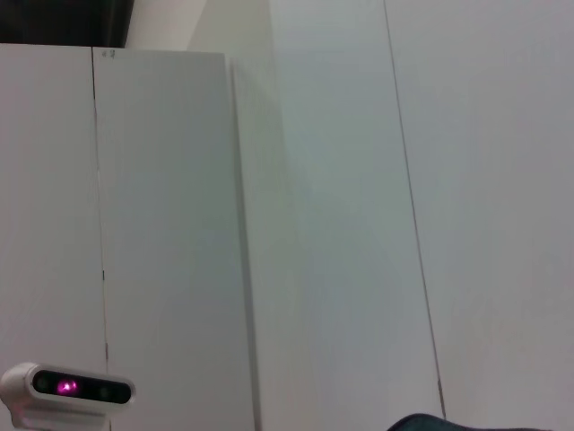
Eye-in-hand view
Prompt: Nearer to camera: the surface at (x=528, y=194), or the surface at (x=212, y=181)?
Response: the surface at (x=528, y=194)

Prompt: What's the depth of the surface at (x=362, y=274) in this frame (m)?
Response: about 0.85 metres

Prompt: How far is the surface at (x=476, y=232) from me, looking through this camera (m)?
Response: about 0.62 metres

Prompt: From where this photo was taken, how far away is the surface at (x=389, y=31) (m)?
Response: about 0.75 metres

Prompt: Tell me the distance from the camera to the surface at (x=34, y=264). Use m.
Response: about 1.33 metres

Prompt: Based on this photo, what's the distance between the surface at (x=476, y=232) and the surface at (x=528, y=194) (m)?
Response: about 0.08 metres

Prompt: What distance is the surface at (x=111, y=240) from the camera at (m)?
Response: about 1.38 metres

